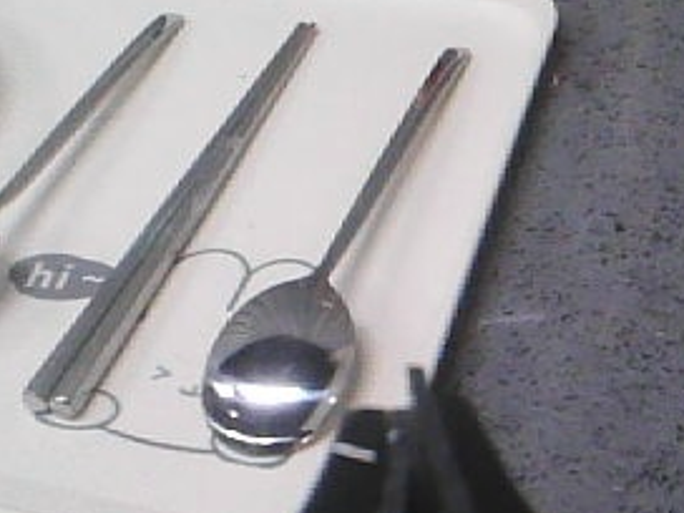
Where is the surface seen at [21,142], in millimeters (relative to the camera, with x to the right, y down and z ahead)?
(-104, -37, 404)

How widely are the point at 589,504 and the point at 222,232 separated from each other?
13.6 cm

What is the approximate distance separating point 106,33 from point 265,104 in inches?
3.13

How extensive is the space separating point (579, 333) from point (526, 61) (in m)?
0.127

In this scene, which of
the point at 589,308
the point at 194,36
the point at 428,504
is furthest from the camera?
the point at 194,36

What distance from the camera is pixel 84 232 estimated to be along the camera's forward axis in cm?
36.8

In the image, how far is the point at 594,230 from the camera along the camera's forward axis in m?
0.358

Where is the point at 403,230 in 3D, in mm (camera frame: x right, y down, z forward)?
(18, -8, 360)

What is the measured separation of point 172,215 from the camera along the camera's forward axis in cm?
36.8

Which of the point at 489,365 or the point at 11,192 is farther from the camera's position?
the point at 11,192

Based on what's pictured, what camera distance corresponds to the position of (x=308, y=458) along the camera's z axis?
300 millimetres

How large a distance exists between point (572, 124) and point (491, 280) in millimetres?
80

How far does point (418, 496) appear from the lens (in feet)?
0.311

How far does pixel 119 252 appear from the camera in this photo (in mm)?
361

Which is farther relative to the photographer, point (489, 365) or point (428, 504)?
point (489, 365)

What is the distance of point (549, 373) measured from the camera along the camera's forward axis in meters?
0.317

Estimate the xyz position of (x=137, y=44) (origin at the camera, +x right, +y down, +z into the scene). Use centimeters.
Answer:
(-7.3, -7.5, 43.8)

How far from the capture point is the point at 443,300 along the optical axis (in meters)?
0.335

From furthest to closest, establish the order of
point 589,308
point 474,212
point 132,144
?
point 132,144 > point 474,212 > point 589,308

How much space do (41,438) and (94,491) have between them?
2.3 centimetres

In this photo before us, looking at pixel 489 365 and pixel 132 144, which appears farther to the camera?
pixel 132 144

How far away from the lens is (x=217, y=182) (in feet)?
1.247

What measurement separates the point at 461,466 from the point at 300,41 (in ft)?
1.152
